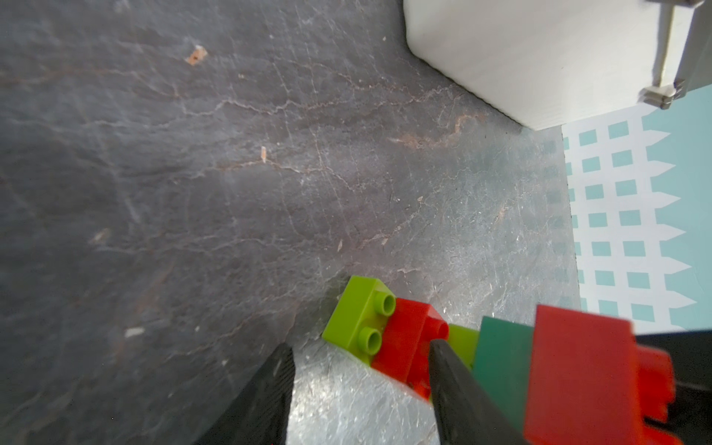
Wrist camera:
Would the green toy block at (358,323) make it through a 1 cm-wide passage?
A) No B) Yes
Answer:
A
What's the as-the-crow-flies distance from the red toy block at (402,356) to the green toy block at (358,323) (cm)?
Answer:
2.2 cm
